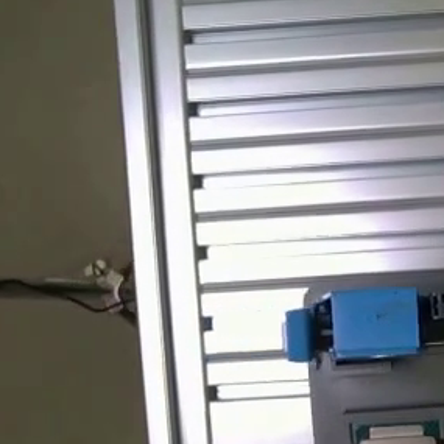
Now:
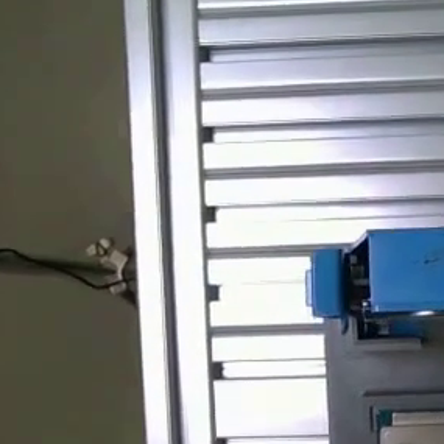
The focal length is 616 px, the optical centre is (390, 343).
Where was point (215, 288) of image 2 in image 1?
[209, 320]
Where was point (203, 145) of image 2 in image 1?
[193, 191]
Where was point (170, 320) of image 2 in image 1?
[169, 349]
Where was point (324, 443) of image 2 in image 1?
out of view
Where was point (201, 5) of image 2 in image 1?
[189, 66]
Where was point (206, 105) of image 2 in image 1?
[195, 154]
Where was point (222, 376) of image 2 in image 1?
[217, 398]
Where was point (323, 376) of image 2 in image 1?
[308, 395]
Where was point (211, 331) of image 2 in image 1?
[206, 358]
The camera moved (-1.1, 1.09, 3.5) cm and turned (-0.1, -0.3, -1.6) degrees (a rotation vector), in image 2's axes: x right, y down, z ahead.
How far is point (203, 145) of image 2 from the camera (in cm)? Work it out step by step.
Same point in image 1: (193, 191)
Lens distortion: small
With the camera's turn undone = (193, 191) rotated by (0.1, 0.3, 1.6) degrees = (201, 185)
Disparity in y = 185 - 145 = 40 px
Pixels from centre = 185 - 343 = -158 px
Depth = (focal length * move down - pixels from centre * move ahead) / disparity = (616 * 1.09 - (-158) * 3.5) / 40 = (671.44 - (-553)) / 40 = 1224.44 / 40 = 30.6 cm
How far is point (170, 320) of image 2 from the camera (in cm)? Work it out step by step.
Same point in image 1: (169, 349)
Lens distortion: small
With the camera's turn undone = (169, 349) rotated by (0.1, 0.3, 1.6) degrees = (173, 342)
Disparity in y = 342 - 320 = 22 px
Pixels from centre = 342 - 343 = -1 px
Depth = (focal length * move down - pixels from centre * move ahead) / disparity = (616 * 1.09 - (-1) * 3.5) / 22 = (671.44 - (-3.5)) / 22 = 674.94 / 22 = 30.7 cm
